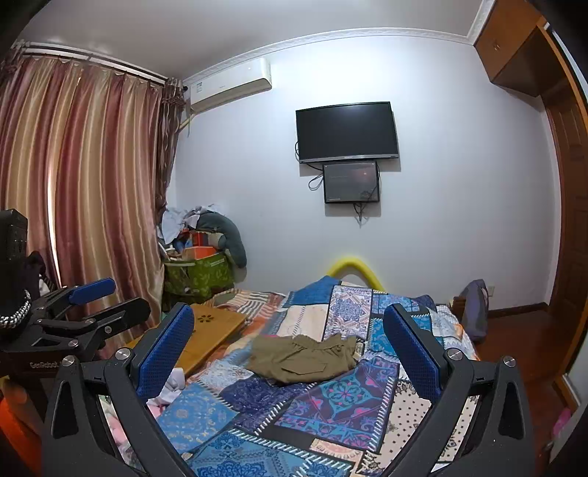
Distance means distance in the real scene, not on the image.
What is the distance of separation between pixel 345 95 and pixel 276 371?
185.7 centimetres

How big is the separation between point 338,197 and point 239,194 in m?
0.870

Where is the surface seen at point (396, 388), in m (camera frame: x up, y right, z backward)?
(-0.323, 0.244, -0.385)

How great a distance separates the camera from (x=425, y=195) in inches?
55.77

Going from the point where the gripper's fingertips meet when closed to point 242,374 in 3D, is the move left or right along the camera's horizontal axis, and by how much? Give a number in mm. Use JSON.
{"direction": "left", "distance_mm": 125}

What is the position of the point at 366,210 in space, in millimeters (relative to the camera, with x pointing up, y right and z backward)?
(250, 591, -1597)

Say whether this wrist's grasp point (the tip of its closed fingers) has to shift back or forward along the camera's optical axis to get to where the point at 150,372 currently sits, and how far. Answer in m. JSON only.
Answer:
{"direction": "back", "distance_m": 0.061}

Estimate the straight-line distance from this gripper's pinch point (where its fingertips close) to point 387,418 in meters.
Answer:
0.406

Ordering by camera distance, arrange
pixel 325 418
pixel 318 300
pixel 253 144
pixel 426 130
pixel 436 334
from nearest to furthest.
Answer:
pixel 325 418, pixel 436 334, pixel 318 300, pixel 426 130, pixel 253 144

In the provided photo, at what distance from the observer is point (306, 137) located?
5.201ft

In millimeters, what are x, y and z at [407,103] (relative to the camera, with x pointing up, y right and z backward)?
(1085, 933, -1318)

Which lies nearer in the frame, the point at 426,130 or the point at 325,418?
the point at 325,418

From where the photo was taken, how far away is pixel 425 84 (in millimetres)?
1220

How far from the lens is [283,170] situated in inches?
69.57

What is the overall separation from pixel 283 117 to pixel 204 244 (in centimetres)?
125.2

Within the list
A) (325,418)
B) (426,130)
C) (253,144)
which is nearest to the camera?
(325,418)

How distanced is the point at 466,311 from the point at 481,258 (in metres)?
0.465

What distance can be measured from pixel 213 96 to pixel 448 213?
2293 millimetres

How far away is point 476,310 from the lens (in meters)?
1.136

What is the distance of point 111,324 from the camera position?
0.112 meters

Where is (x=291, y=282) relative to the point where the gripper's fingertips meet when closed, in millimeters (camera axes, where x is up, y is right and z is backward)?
(-289, 42, -1761)

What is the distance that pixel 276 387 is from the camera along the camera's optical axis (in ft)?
1.722

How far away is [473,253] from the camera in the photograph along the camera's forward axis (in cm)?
133.3

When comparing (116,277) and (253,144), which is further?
(253,144)

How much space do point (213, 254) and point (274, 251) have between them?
50.8cm

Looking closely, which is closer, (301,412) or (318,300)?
(301,412)

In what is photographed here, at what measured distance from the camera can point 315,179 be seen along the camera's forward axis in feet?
5.549
